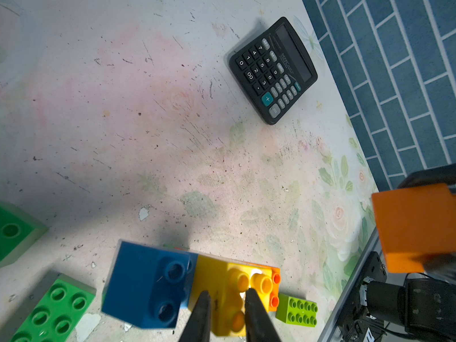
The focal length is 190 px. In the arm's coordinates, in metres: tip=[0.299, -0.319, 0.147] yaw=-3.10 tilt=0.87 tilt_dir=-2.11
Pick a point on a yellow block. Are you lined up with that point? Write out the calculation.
Yellow block: pixel (223, 277)
Going straight down, the gripper lands at: (227, 292)
Gap right in the image ≈ -0.006 m
Gap up in the image ≈ 0.007 m
Image right, in the arm's axes = (cos(yaw), sin(yaw)) = (cos(-3.10), sin(-3.10)) = (-0.999, -0.042)
Image up, in the arm's axes = (-sin(yaw), cos(yaw)) = (0.042, -0.999)
Move = gap right × image right + gap up × image up = -0.006 × (-0.999, -0.042) + 0.007 × (0.042, -0.999) = (0.006, -0.007) m
Target = tip + move = (0.299, -0.319) + (0.006, -0.007) = (0.305, -0.326) m
Distance to move = √(0.006² + (-0.007)²) = 0.009 m
Lined up (within 0.02 m)? 0.009 < 0.02, so yes
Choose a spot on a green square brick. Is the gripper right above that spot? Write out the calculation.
Green square brick: pixel (50, 323)
Going straight down, the gripper lands at: (227, 292)
Gap right in the image ≈ -0.081 m
Gap up in the image ≈ -0.034 m
Image right, in the arm's axes = (cos(yaw), sin(yaw)) = (cos(-3.10), sin(-3.10)) = (-0.999, -0.042)
Image up, in the arm's axes = (-sin(yaw), cos(yaw)) = (0.042, -0.999)
Move = gap right × image right + gap up × image up = -0.081 × (-0.999, -0.042) + (-0.034) × (0.042, -0.999) = (0.079, 0.037) m
Target = tip + move = (0.299, -0.319) + (0.079, 0.037) = (0.378, -0.282) m
Distance to move = √(0.079² + 0.037²) = 0.087 m
Lined up (within 0.02 m)? 0.087 ≥ 0.02, so no
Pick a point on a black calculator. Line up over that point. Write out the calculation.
Black calculator: pixel (272, 68)
Going straight down, the gripper lands at: (227, 292)
Gap right in the image ≈ 0.156 m
Gap up in the image ≈ 0.275 m
Image right, in the arm's axes = (cos(yaw), sin(yaw)) = (cos(-3.10), sin(-3.10)) = (-0.999, -0.042)
Image up, in the arm's axes = (-sin(yaw), cos(yaw)) = (0.042, -0.999)
Move = gap right × image right + gap up × image up = 0.156 × (-0.999, -0.042) + 0.275 × (0.042, -0.999) = (-0.144, -0.281) m
Target = tip + move = (0.299, -0.319) + (-0.144, -0.281) = (0.155, -0.600) m
Distance to move = √((-0.144)² + (-0.281)²) = 0.316 m
Lined up before moving (within 0.02 m)? 0.316 ≥ 0.02, so no
